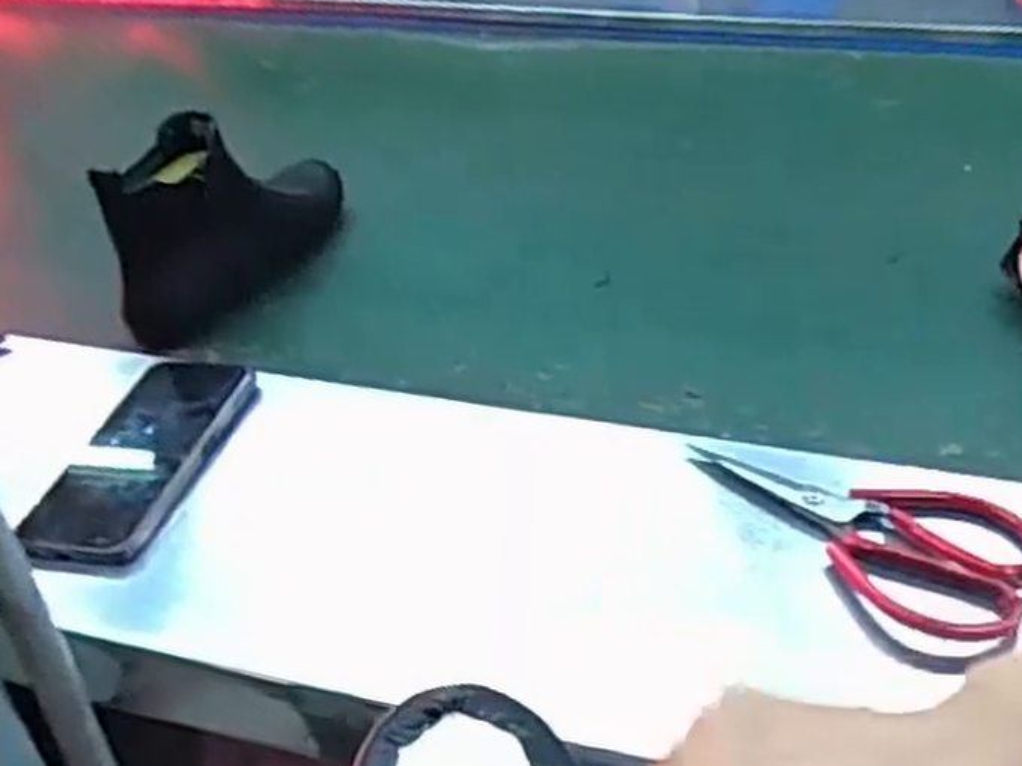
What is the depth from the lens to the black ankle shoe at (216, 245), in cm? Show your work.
Edge pixels: (123, 319), (339, 173)
Actual span across the view ~ 20.2 cm
Span in the image = sqrt((339 - 123)**2 + (319 - 173)**2) = 261 px
Focal length ~ 1130 px
Distance from the camera = focal length * actual span / span in the image = 1130 * 20.2 / 261 = 87.5 cm
